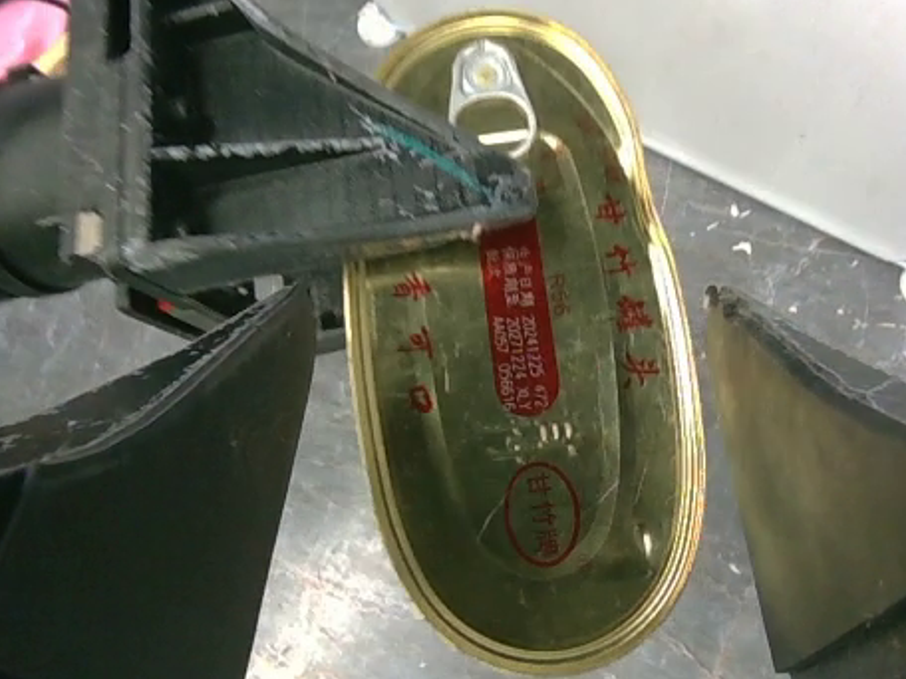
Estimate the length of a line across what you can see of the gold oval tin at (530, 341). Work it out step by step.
Actual size ≈ 7.2 cm
Edge pixels: (352, 364), (685, 323)
Apparent size = √((685 - 352)² + (364 - 323)²) = 336 px
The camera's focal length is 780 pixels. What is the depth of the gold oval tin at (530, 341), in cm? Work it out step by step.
Depth = focal length · actual size / apparent size = 780 · 7.2 / 336 = 16.7 cm
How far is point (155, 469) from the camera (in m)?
0.083
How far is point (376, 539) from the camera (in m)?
0.416
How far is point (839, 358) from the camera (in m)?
0.107
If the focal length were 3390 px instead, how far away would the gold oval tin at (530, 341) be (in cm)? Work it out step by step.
Depth = focal length · actual size / apparent size = 3390 · 7.2 / 336 = 72.6 cm
